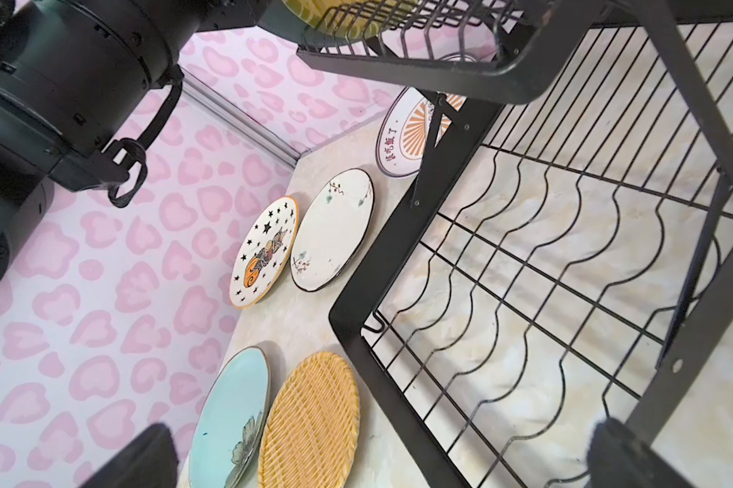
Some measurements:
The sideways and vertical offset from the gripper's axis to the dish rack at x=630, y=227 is 0.193 metres right and 0.070 metres down.
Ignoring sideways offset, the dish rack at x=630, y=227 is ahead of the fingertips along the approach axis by 0.212 metres.
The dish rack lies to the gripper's right.
